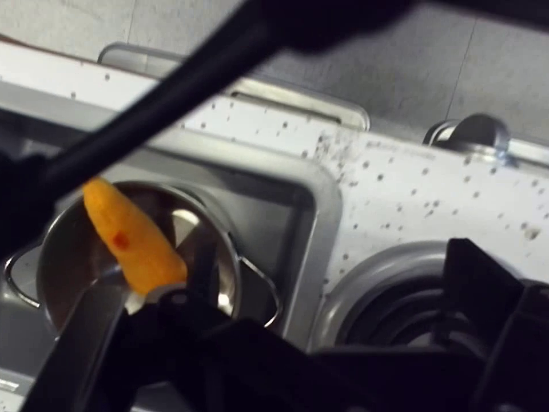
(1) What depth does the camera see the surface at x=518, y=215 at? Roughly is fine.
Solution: 228 mm
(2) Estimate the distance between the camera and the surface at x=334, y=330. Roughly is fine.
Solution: 241 mm
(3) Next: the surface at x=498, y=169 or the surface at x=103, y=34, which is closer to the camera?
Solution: the surface at x=498, y=169
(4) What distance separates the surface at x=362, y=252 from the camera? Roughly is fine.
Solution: 238 mm
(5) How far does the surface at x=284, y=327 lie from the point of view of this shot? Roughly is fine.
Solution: 247 mm
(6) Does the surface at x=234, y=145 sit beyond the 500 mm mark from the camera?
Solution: no
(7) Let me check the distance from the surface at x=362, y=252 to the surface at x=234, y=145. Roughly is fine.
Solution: 94 mm
